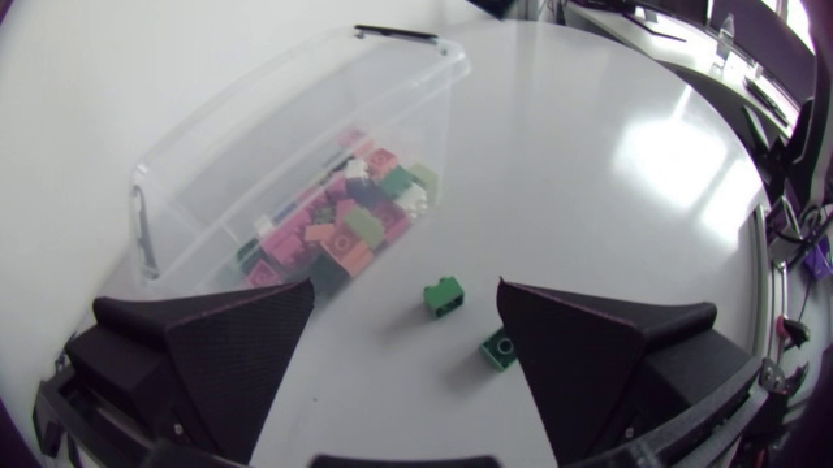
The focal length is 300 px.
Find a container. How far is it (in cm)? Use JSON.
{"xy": [288, 182], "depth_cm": 14.6}
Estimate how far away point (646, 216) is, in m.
0.28
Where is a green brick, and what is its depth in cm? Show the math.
Pixel: (444, 297)
Edge pixels: (426, 306), (460, 287)
Size in pixels = sqrt((460 - 426)**2 + (306 - 287)**2) = 39 px
Real size ~ 3.3 cm
Distance = focal length * real size / size in pixels = 300 * 3.3 / 39 = 25.4 cm
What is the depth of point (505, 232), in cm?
30.4
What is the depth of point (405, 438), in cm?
19.5
